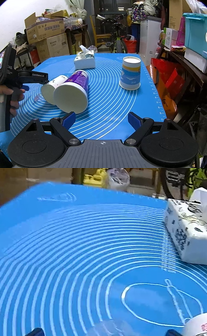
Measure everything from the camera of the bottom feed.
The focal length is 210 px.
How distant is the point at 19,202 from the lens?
1.400ft

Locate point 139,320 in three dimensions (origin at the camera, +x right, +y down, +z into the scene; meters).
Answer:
(0.036, 0.069, 0.199)

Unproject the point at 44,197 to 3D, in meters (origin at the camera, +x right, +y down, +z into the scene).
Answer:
(-0.132, -0.126, 0.447)

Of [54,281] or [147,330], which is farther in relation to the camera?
[54,281]

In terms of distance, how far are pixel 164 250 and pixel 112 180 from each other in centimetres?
141.6

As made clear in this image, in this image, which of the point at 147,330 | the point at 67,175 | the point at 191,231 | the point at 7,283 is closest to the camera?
the point at 147,330

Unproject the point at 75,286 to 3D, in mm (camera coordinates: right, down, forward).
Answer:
(-33, 39, 232)

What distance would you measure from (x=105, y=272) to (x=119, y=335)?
0.097 meters

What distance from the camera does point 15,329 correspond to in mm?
177

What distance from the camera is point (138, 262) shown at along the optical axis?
0.913ft

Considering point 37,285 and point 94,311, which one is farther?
point 37,285

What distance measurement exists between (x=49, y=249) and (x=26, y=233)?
0.065 metres

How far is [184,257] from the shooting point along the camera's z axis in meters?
0.283

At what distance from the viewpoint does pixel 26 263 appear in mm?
258

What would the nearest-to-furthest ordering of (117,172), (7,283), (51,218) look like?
(7,283) < (51,218) < (117,172)

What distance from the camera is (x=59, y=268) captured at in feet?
0.836

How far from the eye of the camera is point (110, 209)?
413 millimetres

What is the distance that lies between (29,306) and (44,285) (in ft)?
0.111

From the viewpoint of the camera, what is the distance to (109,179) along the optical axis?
159.8cm

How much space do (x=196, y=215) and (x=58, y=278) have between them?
0.229m

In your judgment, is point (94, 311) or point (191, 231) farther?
point (191, 231)

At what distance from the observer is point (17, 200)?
1.430 ft

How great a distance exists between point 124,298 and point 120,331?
0.052m
